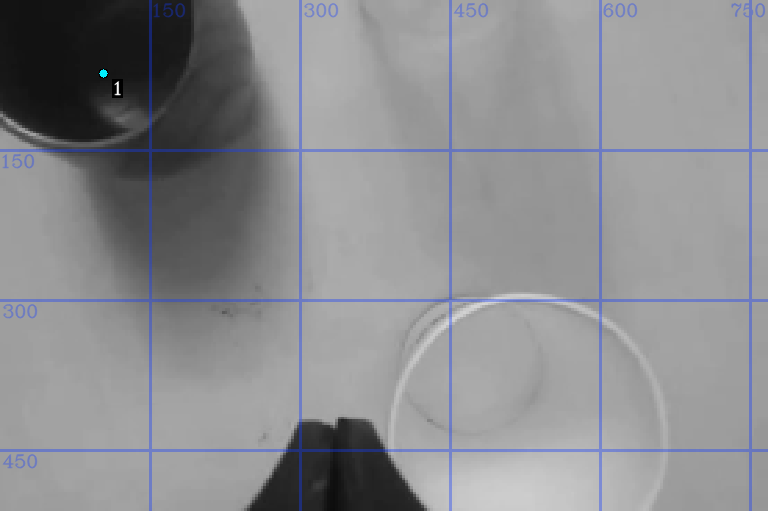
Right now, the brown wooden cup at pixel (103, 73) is 6.7 inches from the gripper tips.
